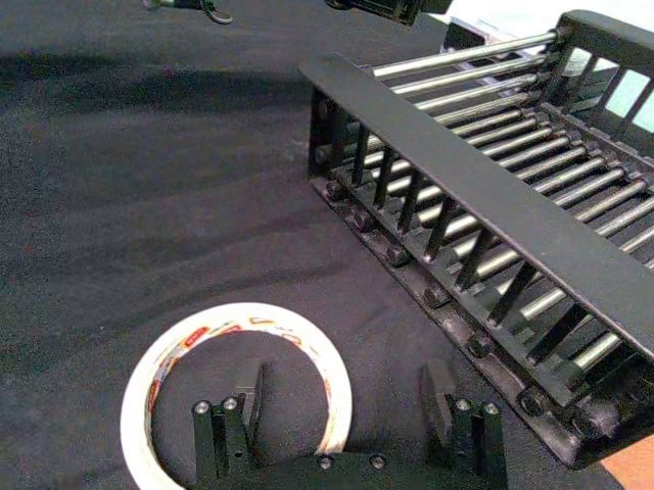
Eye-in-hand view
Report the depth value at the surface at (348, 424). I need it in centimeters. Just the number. 16.1
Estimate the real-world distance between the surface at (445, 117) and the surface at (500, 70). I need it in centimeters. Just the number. 5.2
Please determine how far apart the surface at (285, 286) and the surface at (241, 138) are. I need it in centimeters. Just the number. 15.0
